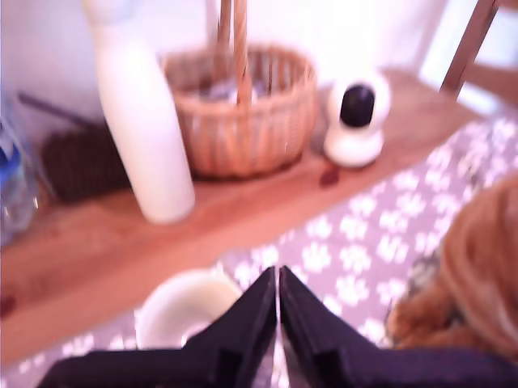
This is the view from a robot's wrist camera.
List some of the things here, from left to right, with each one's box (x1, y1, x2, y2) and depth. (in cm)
1. floral tablecloth: [1, 119, 518, 388], 39.7 cm
2. dark brown brush: [41, 124, 130, 203], 49.2 cm
3. white bottle: [83, 0, 195, 224], 34.8 cm
4. white cup: [136, 268, 243, 349], 31.3 cm
5. wicker basket: [162, 0, 317, 179], 43.6 cm
6. white security camera: [324, 70, 391, 167], 44.8 cm
7. wooden chair: [441, 0, 518, 106], 63.0 cm

